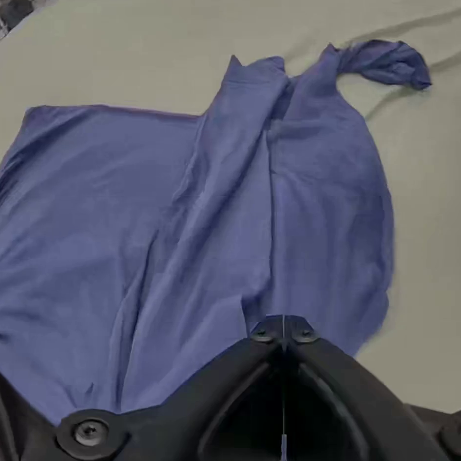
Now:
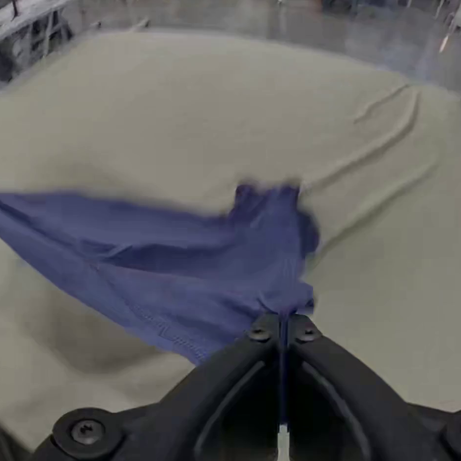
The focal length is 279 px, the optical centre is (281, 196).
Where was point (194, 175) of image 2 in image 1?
[247, 19]
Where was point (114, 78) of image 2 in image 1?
out of view
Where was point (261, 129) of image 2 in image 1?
out of view
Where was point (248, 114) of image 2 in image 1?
out of view
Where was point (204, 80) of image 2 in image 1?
out of view
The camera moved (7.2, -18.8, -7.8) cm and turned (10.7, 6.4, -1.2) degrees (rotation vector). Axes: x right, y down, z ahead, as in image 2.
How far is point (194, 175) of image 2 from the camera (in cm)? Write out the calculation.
In image 1: (247, 19)
Lens distortion: too large to triangulate
Depth by eye: about 54.9 cm
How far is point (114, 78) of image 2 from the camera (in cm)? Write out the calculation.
In image 1: out of view, so can't triangulate
Depth by eye: about 77.7 cm
